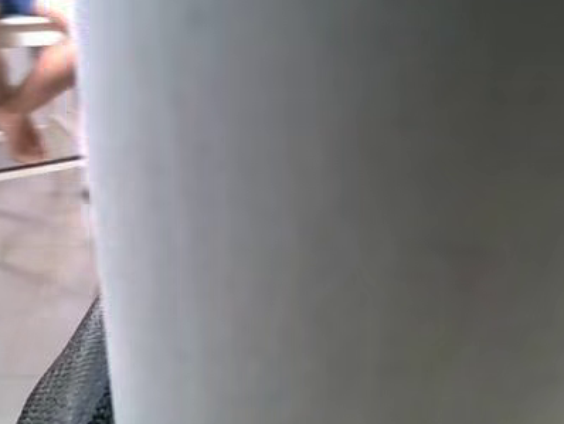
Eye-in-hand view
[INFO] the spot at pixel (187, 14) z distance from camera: 4.5 centimetres.
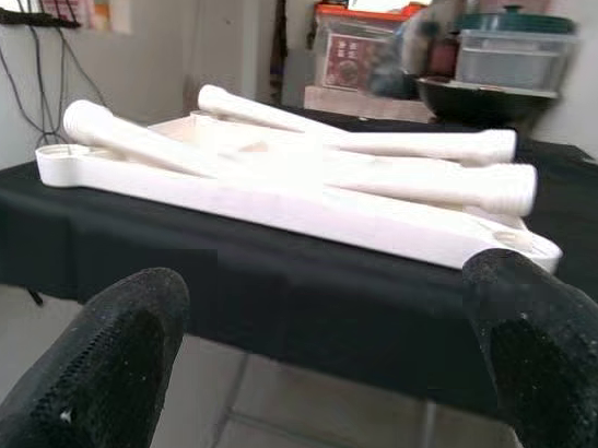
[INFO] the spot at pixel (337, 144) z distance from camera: 65.3 centimetres.
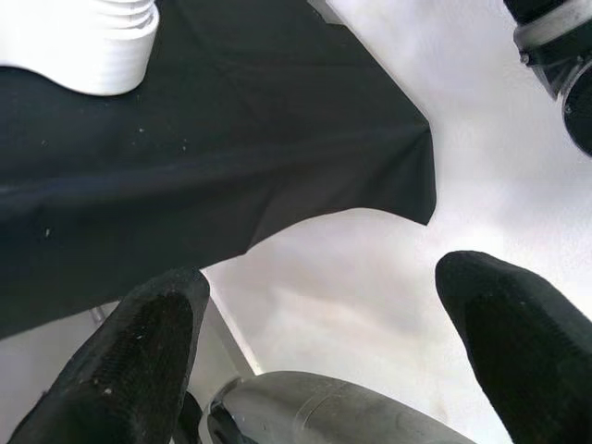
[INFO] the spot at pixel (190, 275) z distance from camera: 9.3 centimetres.
